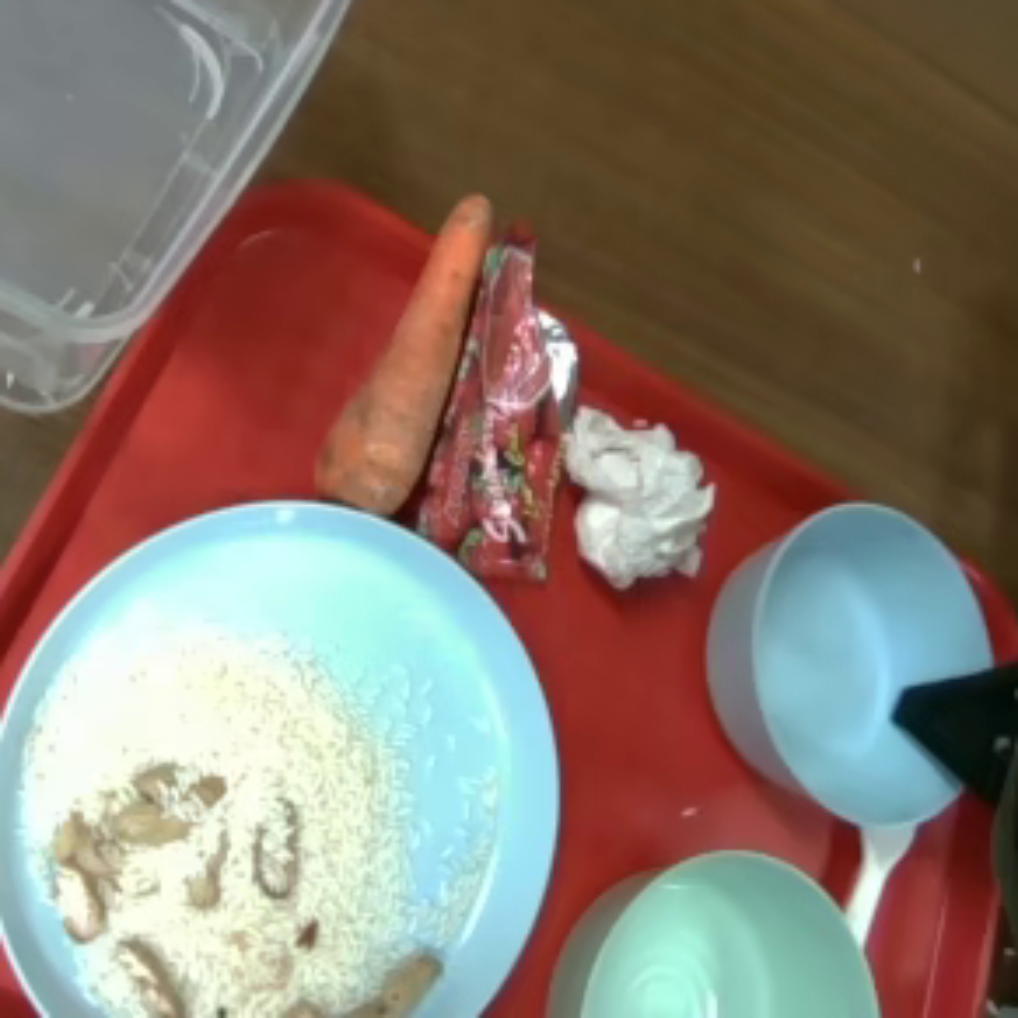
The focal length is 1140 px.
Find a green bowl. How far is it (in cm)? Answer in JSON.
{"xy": [715, 935], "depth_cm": 41.4}
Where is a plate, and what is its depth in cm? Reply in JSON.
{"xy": [302, 575], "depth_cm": 39.0}
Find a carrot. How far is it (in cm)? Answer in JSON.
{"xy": [372, 456], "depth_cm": 38.5}
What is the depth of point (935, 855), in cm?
47.3
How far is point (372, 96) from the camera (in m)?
0.47
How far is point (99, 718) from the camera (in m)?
0.35
